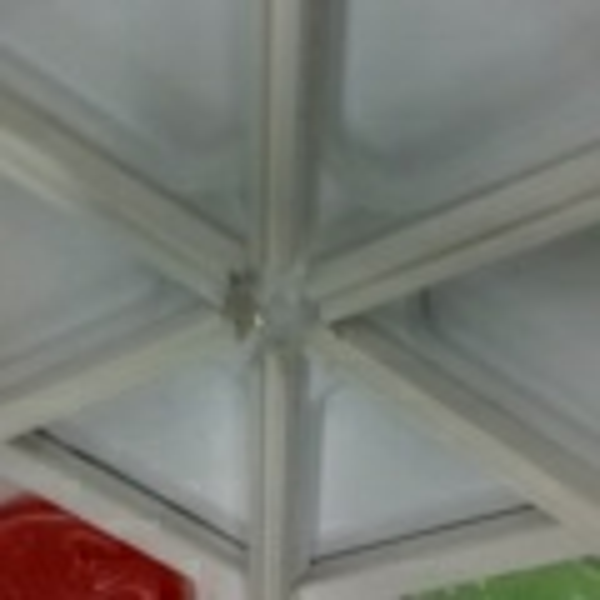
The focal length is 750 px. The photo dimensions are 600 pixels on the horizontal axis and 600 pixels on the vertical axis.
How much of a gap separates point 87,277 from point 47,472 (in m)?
0.053

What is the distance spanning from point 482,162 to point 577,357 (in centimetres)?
4.7

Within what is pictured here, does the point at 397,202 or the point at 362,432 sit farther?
the point at 362,432

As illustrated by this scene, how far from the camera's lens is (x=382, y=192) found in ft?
0.463

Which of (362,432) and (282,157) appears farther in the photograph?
(362,432)

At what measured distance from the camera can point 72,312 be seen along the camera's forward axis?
6.60 inches

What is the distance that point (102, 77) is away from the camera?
14.3 centimetres

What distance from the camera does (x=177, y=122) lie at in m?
0.144

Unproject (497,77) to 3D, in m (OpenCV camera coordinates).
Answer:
(0.030, -0.043, 0.132)

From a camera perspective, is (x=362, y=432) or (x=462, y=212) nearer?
(x=462, y=212)

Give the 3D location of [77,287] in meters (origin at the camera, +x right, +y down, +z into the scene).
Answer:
(-0.054, -0.008, 0.165)

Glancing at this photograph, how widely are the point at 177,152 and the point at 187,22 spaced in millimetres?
23

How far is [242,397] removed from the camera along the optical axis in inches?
6.83

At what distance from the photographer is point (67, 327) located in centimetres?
16.9

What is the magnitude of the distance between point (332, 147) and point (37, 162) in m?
0.052

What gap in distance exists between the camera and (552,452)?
154mm

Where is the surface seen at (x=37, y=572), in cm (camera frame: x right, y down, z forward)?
(-7.4, 6.4, 19.7)

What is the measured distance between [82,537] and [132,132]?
0.347 ft

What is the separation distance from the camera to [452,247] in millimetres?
130

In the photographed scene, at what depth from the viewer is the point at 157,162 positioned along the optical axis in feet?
0.478

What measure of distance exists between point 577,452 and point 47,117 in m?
0.123
